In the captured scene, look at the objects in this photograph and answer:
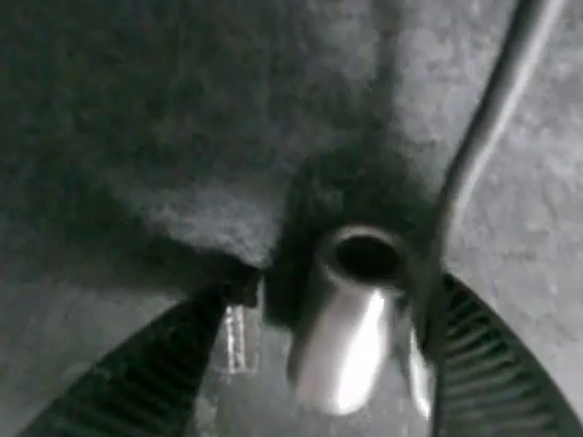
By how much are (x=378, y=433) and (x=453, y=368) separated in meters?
0.082

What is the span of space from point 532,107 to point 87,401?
3.33 inches

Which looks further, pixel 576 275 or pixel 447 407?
pixel 576 275

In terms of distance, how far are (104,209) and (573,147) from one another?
3.39 inches

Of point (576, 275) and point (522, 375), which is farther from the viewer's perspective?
point (576, 275)

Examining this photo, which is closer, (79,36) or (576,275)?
(79,36)

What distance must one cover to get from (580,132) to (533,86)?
0.046 feet

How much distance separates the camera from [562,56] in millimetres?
98

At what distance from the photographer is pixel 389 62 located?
0.328 ft

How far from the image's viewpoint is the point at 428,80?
4.02 inches

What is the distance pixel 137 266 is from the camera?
5.03 inches

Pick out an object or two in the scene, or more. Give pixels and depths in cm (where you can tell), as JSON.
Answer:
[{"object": "black cable", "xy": [519, 47]}, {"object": "short silver sleeve", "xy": [341, 315], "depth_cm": 11.6}]

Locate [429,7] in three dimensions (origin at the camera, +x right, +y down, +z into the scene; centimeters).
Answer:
(2.1, -3.2, 9.4)

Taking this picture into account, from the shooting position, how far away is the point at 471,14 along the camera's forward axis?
0.095m

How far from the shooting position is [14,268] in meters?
0.126

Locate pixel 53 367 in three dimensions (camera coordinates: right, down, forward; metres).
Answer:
(-0.055, 0.034, 0.147)

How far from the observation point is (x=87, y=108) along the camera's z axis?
0.103 m

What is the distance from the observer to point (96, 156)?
11.0 centimetres
